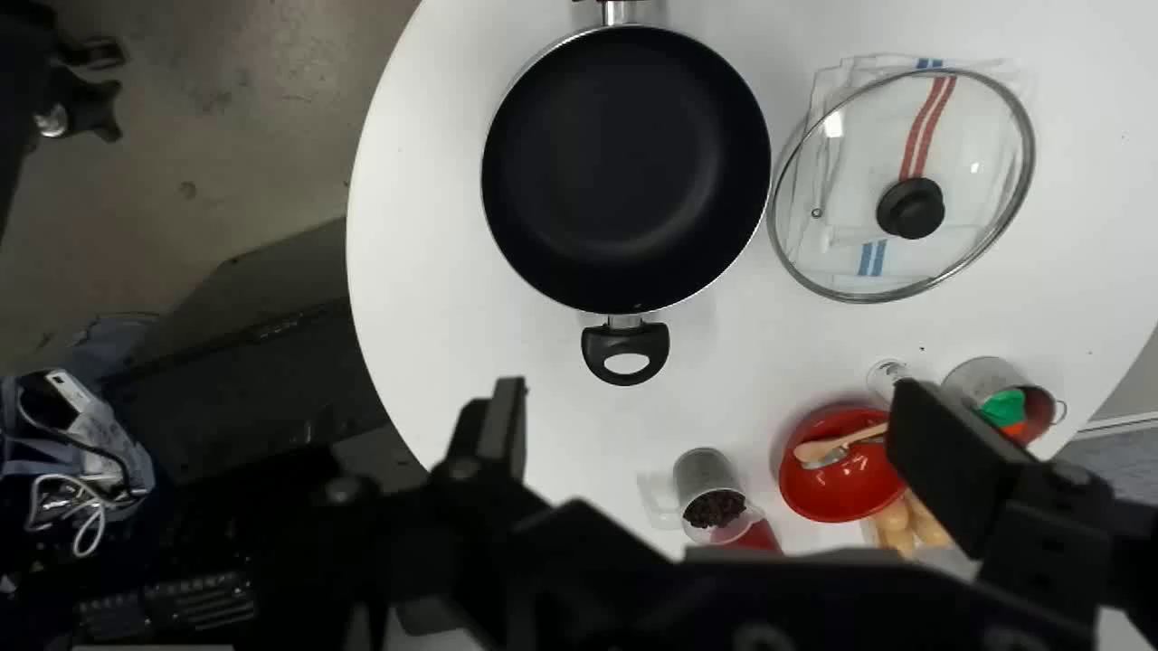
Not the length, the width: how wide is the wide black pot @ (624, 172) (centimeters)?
Best guess: 25.1 cm.
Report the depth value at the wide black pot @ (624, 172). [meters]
Somewhere near 0.660 m.
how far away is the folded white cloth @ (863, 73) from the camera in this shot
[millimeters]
Somewhere near 628 mm.
